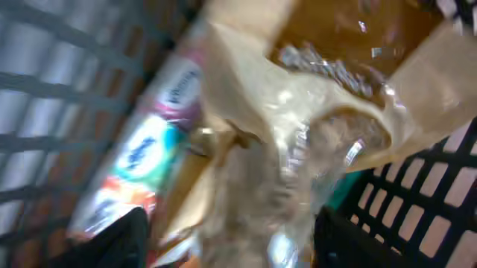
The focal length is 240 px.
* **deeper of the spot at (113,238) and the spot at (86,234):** spot at (86,234)
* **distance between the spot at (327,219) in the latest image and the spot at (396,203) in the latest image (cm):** 16.1
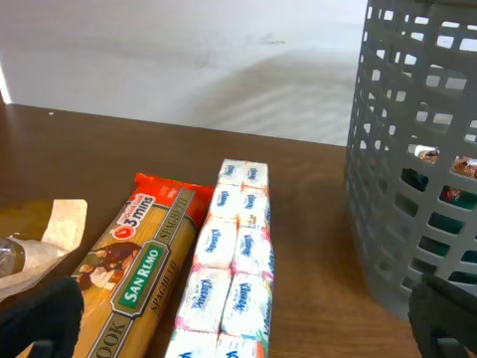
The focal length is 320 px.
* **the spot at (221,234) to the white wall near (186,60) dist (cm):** 41.4
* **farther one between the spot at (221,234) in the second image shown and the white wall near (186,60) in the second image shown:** white wall near (186,60) in the second image shown
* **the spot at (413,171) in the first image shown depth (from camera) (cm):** 20.3
